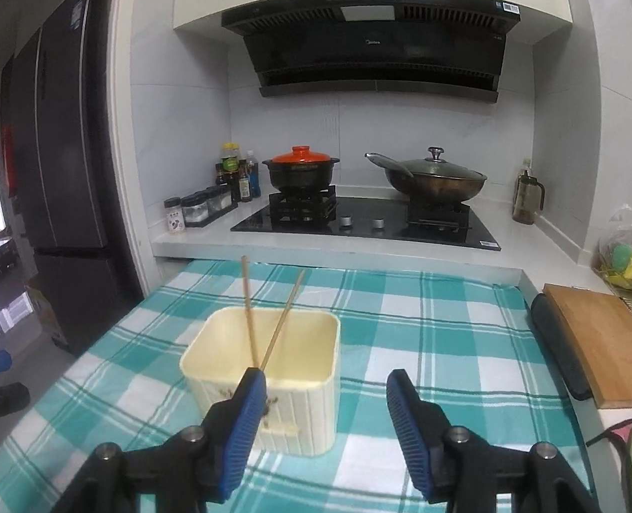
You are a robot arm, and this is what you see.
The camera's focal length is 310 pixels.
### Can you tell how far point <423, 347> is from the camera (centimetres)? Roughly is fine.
46 centimeters

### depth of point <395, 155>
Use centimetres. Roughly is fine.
111 centimeters

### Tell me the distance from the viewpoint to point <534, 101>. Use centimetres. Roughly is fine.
85 centimeters

